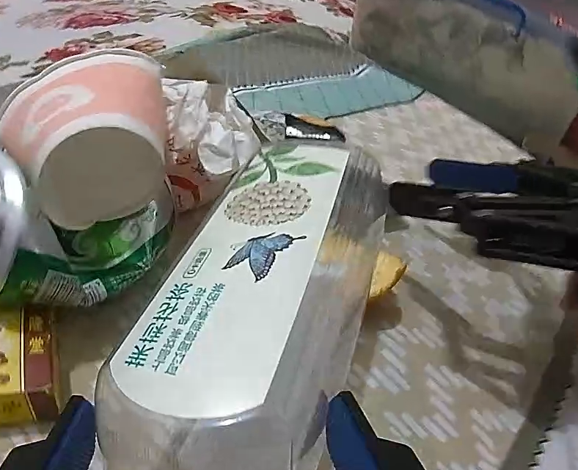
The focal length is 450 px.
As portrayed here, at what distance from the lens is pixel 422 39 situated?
672 millimetres

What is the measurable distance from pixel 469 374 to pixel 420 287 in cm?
6.3

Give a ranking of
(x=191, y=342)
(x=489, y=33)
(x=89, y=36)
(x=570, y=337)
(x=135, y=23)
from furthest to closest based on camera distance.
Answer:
(x=135, y=23) > (x=89, y=36) > (x=489, y=33) > (x=570, y=337) > (x=191, y=342)

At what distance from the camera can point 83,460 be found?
8.7 cm

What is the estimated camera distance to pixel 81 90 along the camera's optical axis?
0.173 metres

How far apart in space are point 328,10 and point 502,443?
1.186m

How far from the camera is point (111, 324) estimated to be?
0.624ft

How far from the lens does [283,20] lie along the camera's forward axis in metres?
0.958

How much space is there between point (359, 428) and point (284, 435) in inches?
0.71

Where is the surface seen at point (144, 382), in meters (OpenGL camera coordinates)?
(-0.034, -0.035, -0.099)

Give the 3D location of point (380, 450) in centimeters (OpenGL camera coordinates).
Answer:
(2.1, -4.4, -8.5)

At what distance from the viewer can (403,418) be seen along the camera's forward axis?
7.64 inches

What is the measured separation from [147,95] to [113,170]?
1.77 inches

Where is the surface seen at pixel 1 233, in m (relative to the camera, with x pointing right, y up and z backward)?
(-0.102, 0.003, -0.138)

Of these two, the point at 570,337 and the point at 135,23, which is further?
the point at 135,23

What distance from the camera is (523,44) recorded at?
0.583 meters

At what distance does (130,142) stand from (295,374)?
0.109m

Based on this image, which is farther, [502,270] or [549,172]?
[502,270]

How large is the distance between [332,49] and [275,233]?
56.1 cm

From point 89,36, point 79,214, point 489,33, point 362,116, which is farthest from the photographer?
point 89,36

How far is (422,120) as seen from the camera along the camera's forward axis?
508mm

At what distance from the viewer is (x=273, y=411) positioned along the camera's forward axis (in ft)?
0.324

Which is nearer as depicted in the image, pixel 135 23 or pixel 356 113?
pixel 356 113
